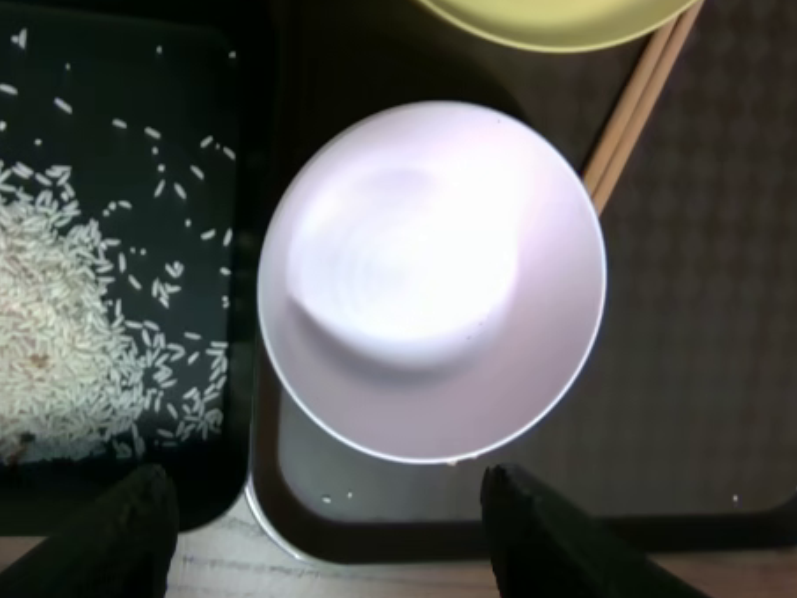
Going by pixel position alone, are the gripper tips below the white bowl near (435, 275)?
Yes.
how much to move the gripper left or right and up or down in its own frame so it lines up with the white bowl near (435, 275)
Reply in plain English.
To center the white bowl near (435, 275) on the tool axis, the gripper moves 45 millimetres to the right and 24 millimetres down.
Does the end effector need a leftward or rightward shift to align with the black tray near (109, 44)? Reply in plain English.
The black tray near (109, 44)? left.
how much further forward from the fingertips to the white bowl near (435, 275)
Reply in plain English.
Around 140 millimetres forward.
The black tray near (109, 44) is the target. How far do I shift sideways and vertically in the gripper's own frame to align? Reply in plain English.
The in-plane displacement from the gripper axis to the black tray near (109, 44) amounts to 76 millimetres to the left and 62 millimetres up.
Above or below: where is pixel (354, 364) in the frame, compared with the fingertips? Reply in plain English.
Pixel (354, 364) appears above the fingertips in the frame.
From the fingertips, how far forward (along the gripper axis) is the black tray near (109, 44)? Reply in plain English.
Roughly 151 millimetres.
